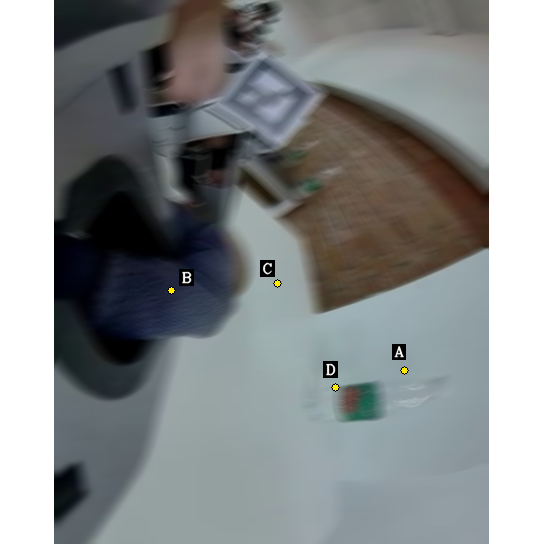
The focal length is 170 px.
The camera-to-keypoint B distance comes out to seven centimetres.
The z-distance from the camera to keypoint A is twenty-seven centimetres.
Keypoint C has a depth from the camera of thirty-five centimetres.
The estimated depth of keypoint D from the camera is twenty-six centimetres.
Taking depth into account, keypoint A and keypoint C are thirty-one centimetres apart.
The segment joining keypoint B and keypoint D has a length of thirty-one centimetres.
